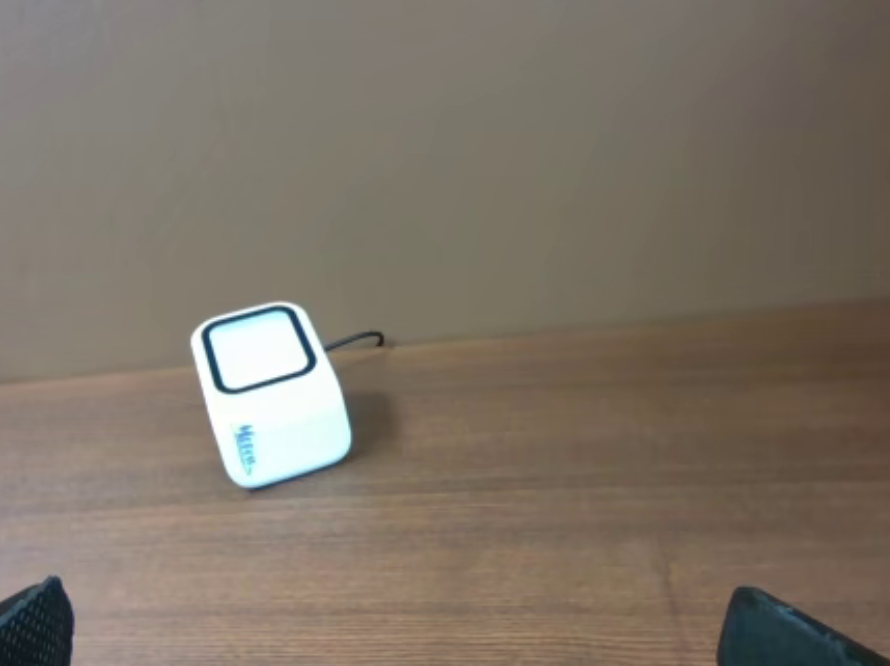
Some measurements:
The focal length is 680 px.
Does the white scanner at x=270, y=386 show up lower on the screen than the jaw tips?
No.
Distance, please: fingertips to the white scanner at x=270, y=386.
It measures 37.2 cm.
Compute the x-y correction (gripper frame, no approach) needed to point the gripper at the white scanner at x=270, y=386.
The gripper should go 8.7 cm left and 12.8 cm down.
